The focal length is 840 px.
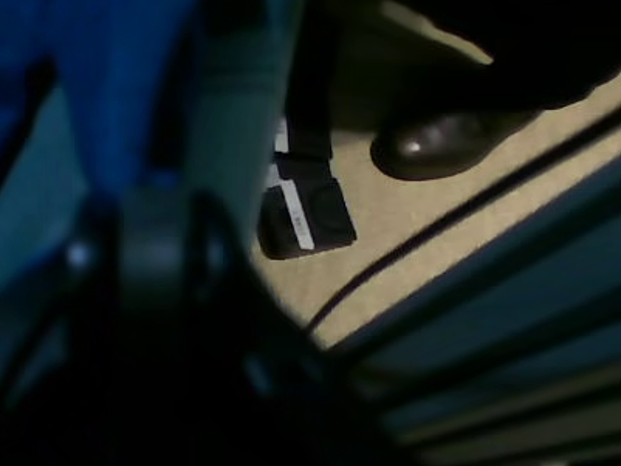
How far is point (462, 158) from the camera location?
1295 millimetres

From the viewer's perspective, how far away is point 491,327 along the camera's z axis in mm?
287

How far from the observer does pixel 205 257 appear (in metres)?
0.104

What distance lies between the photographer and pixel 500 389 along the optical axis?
281 millimetres

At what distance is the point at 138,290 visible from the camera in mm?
100

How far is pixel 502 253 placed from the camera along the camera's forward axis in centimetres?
29.5
